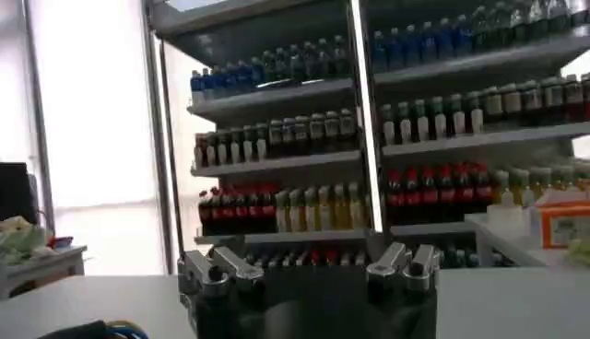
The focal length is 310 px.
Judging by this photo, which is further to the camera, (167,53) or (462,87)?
(167,53)

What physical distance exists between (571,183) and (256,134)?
136.9 cm

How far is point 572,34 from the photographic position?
1255 mm

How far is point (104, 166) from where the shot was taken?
2.54 meters

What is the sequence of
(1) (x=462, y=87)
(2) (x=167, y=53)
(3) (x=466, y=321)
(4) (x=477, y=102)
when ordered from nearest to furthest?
(3) (x=466, y=321), (4) (x=477, y=102), (1) (x=462, y=87), (2) (x=167, y=53)

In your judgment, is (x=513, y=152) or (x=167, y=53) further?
(x=167, y=53)

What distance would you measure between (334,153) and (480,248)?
70.3cm

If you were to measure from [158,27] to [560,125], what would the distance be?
6.015 feet

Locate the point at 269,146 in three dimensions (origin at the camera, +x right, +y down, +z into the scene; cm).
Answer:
(-14.6, -14.4, 155.5)

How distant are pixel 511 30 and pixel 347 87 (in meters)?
0.73

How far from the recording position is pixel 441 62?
1.32 m

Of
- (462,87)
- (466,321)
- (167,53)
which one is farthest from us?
(167,53)

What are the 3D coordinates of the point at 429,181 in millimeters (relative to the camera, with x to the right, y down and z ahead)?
(575, 29, 1340)

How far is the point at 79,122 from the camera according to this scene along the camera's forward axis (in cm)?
257.3

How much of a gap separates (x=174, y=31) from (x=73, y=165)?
1842 millimetres

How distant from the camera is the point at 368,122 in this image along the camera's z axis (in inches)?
49.88

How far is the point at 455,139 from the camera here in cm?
130.2

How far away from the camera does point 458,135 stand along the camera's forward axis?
133.3cm

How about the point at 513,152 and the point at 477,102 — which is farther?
the point at 513,152

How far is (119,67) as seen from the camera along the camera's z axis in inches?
96.58

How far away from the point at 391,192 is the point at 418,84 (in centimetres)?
54.2

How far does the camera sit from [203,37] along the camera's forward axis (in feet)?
5.23

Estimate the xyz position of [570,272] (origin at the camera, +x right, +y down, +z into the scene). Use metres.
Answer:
(0.505, 0.180, 0.562)
